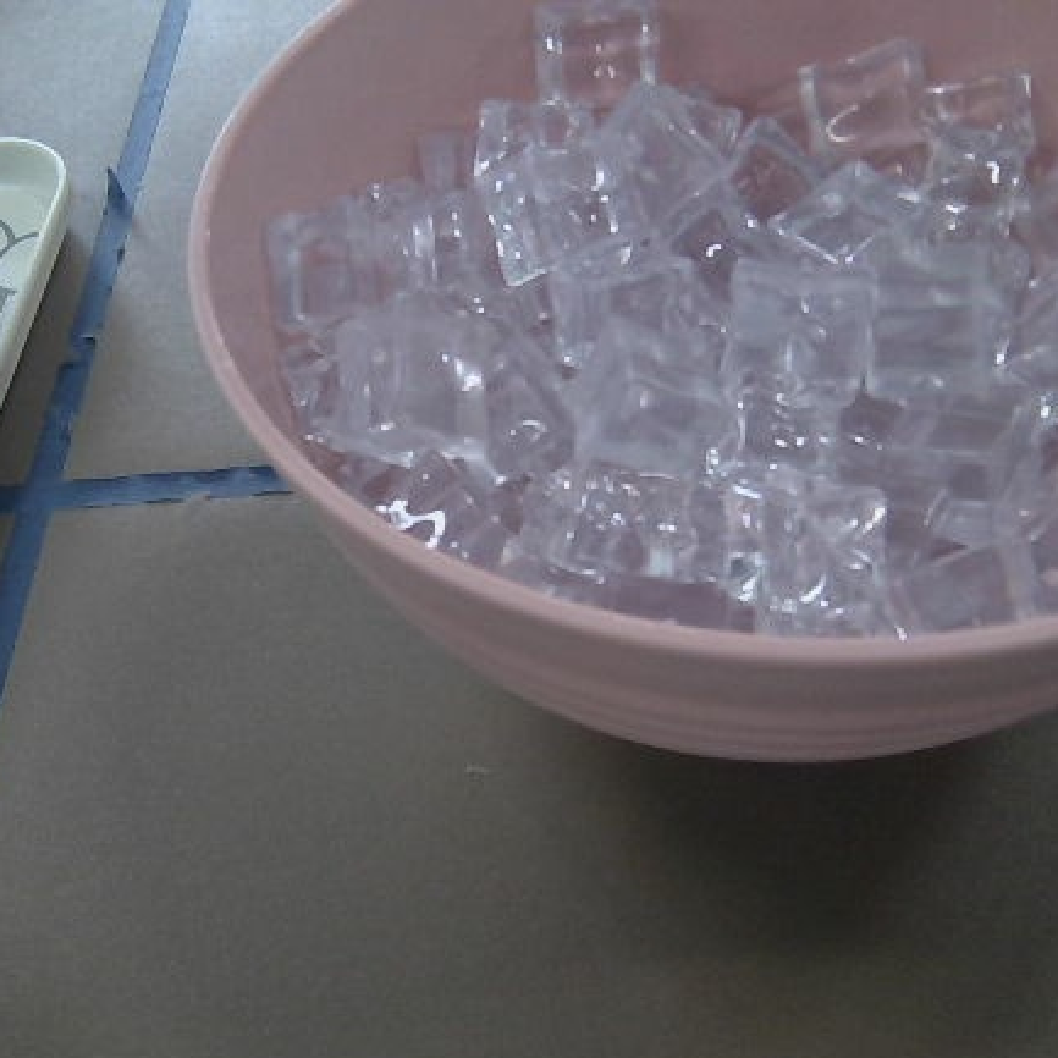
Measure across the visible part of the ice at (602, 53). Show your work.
Actual size ≈ 2.8 cm
Endpoints: (536, 53), (658, 53)
Size in the image = 658 − 536 = 122 px
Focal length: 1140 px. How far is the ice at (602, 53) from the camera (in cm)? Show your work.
Distance = focal length × actual size ÷ size in the image = 1140 × 2.8 ÷ 122 = 26.2 cm
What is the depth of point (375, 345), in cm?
19.6
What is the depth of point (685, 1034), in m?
0.201
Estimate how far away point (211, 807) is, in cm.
24.0
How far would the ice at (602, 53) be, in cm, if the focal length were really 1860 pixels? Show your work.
Distance = focal length × actual size ÷ size in the image = 1860 × 2.8 ÷ 122 = 42.7 cm
